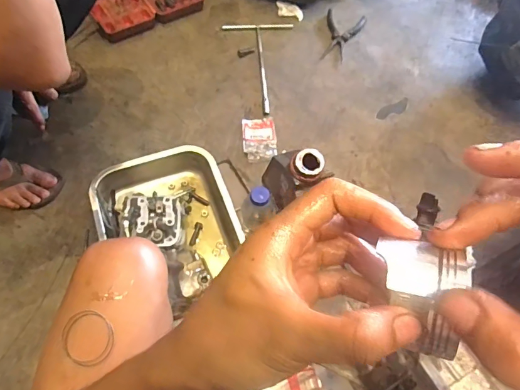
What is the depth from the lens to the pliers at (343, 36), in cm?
107.0
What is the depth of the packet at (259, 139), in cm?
91.4
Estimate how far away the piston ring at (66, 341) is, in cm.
39.7
